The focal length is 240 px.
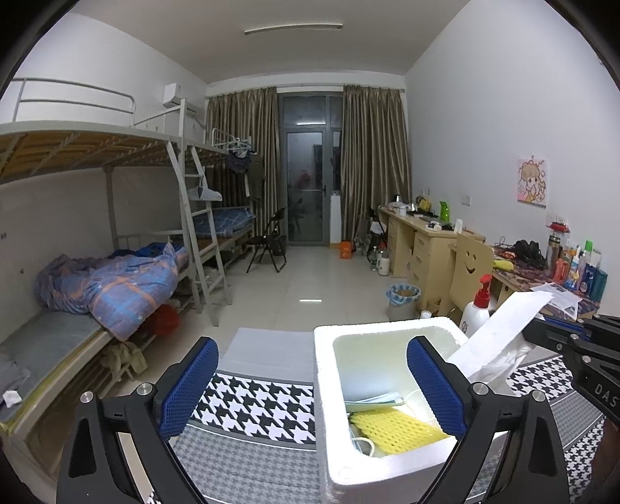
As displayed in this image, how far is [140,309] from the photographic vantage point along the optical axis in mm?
972

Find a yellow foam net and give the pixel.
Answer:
(395, 430)

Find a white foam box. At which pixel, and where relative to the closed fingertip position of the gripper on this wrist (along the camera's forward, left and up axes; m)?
(325, 387), offset (0.047, -0.011, -0.061)

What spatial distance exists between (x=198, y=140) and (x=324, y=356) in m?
4.223

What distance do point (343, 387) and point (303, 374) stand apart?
140mm

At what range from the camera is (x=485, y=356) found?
0.379 feet

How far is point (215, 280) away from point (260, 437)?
72.22 inches

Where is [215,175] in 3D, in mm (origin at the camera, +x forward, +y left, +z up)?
(3570, 1639, 1586)

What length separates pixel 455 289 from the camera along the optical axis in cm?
125.3

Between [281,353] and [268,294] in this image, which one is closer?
[281,353]

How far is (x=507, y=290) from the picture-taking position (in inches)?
31.84

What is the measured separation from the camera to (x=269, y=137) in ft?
10.997

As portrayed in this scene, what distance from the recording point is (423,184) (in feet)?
9.723

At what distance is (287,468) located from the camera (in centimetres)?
22.4

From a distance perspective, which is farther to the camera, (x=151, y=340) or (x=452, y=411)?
(x=151, y=340)

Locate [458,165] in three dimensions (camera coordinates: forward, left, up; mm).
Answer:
(1980, -1520, 1091)

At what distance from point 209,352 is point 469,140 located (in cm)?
255.2

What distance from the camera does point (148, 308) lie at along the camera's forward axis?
1035 mm
